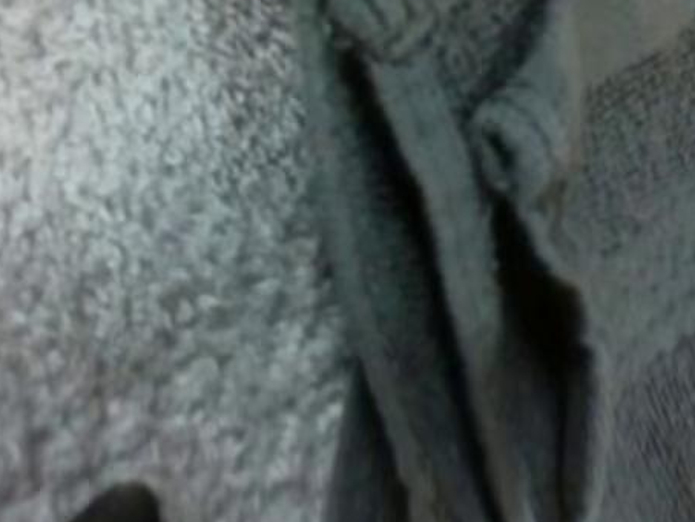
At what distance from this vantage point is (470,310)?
6.41 inches

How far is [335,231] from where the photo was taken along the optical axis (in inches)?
6.04

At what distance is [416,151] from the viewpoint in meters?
0.121

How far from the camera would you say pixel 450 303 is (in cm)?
16.2

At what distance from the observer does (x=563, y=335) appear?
139mm

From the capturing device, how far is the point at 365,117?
0.121m

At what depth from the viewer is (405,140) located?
0.393ft

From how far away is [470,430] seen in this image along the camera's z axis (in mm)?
130

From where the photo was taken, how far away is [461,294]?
16.2cm
